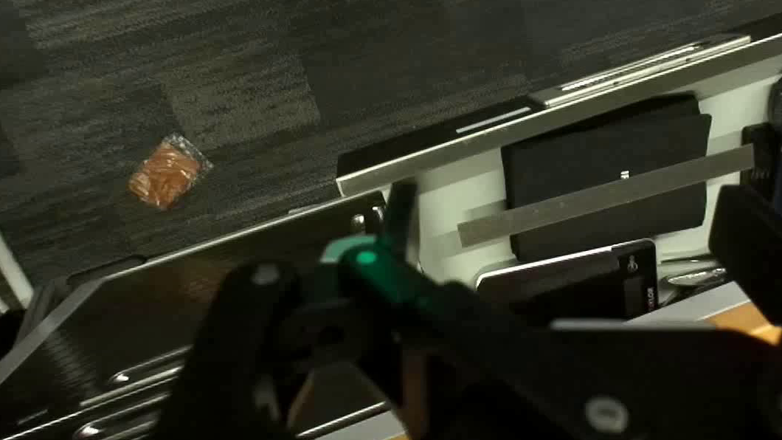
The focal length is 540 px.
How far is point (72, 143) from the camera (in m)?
1.193
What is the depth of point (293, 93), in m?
1.258
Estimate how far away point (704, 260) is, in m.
0.611
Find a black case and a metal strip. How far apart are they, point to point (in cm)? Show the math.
Black case: pixel (649, 135), depth ~ 52.4 cm
Metal strip: pixel (518, 220), depth ~ 52.5 cm
Offset in the image plane ~ 15.1 cm
Depth offset = 52.5 - 52.4 = 0.1 cm
Straight-line distance = sqrt(offset in the image plane**2 + depth offset**2) = sqrt(15.1**2 + 0.1**2) = 15.1 cm
